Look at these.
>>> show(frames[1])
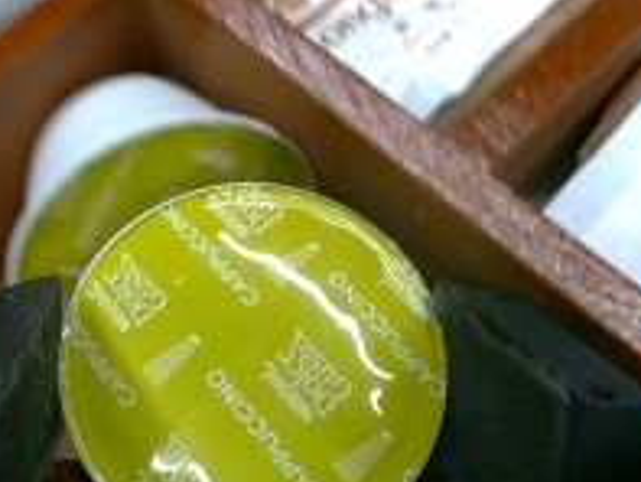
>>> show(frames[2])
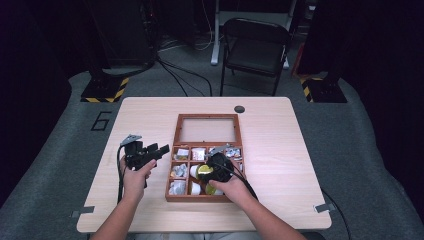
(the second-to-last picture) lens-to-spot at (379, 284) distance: 8.7 centimeters
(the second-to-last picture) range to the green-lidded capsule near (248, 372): 9.1 centimeters
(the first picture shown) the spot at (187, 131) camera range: 10.3 centimeters
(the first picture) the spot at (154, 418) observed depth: 9.3 centimeters
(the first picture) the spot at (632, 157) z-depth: 11.2 centimeters
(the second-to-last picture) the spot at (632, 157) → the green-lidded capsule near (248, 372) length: 6.3 centimeters
